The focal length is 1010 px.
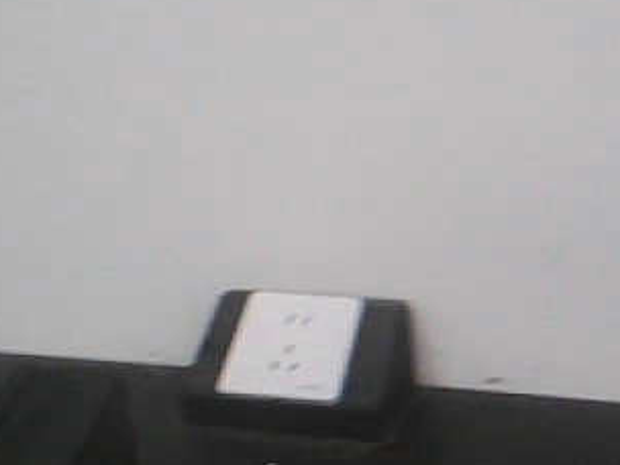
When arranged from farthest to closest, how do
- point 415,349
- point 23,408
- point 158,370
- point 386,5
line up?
point 158,370 → point 415,349 → point 386,5 → point 23,408

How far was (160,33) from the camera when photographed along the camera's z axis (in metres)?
0.749

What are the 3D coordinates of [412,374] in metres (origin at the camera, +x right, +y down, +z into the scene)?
(0.076, 0.105, 0.747)

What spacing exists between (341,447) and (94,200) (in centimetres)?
28.0

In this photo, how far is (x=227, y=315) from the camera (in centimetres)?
76.6

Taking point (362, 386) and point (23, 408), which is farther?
point (362, 386)

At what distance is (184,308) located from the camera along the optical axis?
81.0cm

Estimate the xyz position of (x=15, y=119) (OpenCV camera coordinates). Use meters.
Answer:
(-0.225, -0.089, 0.813)

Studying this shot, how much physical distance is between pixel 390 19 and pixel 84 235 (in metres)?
0.305

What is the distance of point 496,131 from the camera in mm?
680

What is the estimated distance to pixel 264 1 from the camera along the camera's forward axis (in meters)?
0.713

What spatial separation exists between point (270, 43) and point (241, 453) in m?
0.282

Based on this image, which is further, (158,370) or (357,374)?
(158,370)

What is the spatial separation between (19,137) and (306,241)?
9.56 inches

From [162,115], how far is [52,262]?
0.531 ft

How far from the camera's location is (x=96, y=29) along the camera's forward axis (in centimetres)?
76.7

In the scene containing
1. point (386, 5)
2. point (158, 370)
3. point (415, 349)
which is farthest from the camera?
point (158, 370)

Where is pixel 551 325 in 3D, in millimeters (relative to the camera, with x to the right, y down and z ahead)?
(172, 67, 709)

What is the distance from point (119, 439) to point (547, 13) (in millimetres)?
579

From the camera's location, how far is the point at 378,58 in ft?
2.279

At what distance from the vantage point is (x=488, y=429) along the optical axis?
2.252 feet

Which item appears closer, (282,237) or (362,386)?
(362,386)

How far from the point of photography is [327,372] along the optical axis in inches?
27.79
